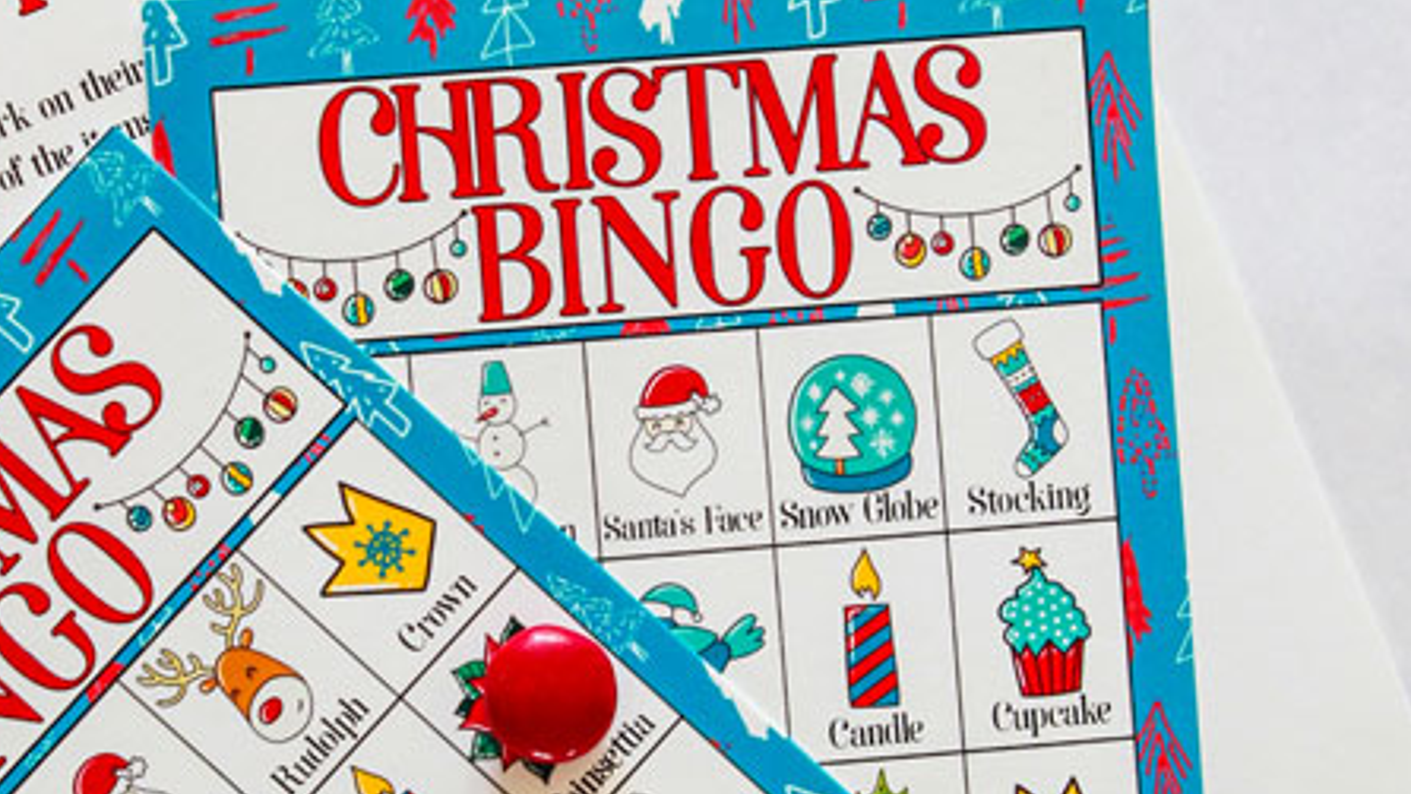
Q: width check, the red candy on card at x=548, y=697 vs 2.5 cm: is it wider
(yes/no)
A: No.
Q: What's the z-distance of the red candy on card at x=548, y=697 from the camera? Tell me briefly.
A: 34.6 cm or so.
